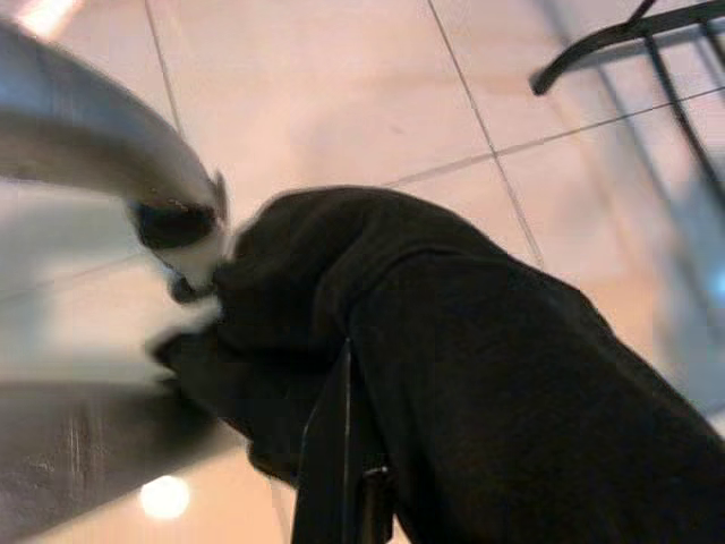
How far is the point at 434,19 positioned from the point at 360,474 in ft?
3.230

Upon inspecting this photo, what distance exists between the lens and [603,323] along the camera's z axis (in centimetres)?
8.5

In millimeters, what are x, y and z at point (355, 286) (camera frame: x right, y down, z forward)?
(-2, 4, 93)

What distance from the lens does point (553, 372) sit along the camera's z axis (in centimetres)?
6.7

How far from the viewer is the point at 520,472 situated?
0.200ft

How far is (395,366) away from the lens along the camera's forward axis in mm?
77

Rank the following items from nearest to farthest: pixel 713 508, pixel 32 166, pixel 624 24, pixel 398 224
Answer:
pixel 713 508 → pixel 398 224 → pixel 32 166 → pixel 624 24

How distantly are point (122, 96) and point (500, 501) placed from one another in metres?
0.204

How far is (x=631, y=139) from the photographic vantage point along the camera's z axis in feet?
2.762

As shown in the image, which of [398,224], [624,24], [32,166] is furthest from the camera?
[624,24]

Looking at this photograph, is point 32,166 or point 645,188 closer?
point 32,166

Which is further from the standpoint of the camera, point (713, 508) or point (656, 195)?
point (656, 195)

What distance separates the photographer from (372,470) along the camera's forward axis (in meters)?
0.066

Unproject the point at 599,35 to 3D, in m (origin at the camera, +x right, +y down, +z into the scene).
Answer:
(0.391, -0.380, 0.746)

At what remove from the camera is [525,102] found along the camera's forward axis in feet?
2.802

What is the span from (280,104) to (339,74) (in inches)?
5.01

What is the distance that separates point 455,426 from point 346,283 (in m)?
0.038

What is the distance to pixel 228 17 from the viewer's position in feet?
2.912

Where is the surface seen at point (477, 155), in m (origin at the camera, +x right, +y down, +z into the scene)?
(0.209, -0.200, 0.827)

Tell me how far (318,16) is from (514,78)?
0.400 meters

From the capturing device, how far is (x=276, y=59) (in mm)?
865

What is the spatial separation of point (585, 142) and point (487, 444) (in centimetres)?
90.6
